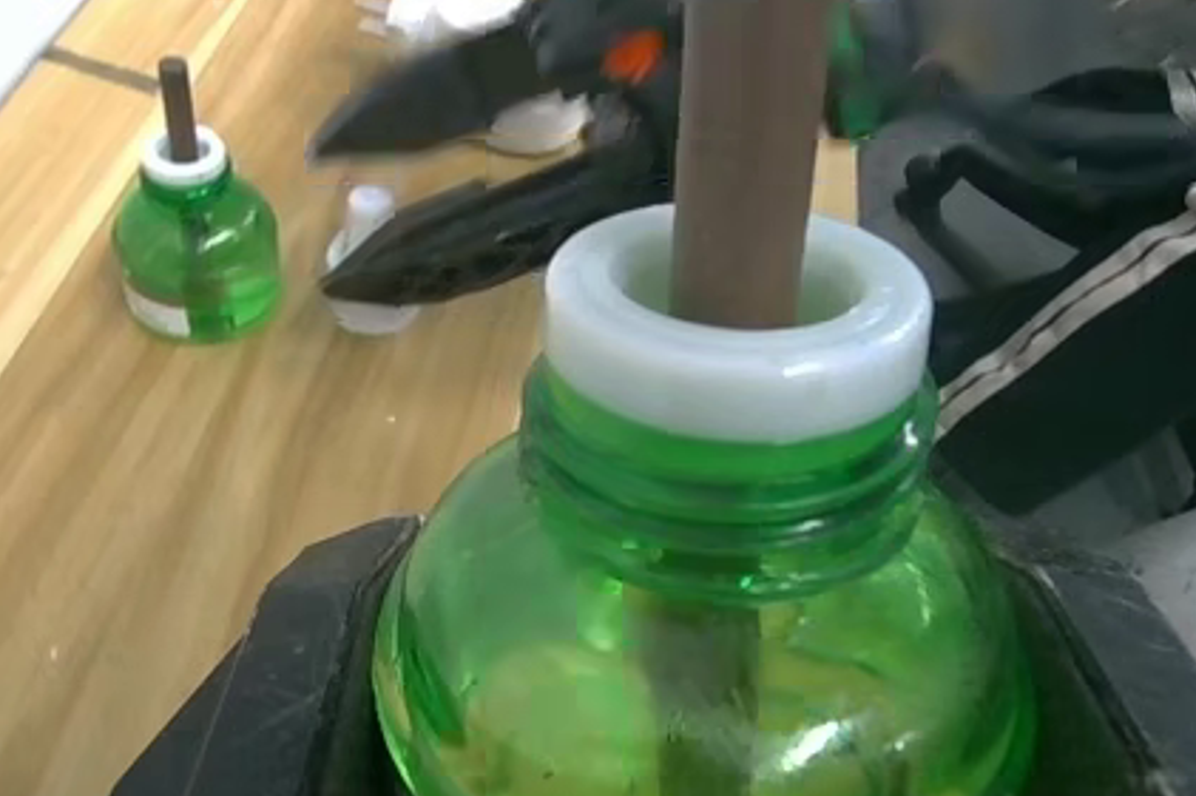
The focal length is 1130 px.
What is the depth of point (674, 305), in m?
0.069
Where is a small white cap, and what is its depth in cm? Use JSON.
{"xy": [819, 379], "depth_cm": 6.0}
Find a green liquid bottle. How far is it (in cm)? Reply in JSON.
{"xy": [194, 237], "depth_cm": 29.7}
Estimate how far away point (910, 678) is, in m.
0.068
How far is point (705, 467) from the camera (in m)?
0.063
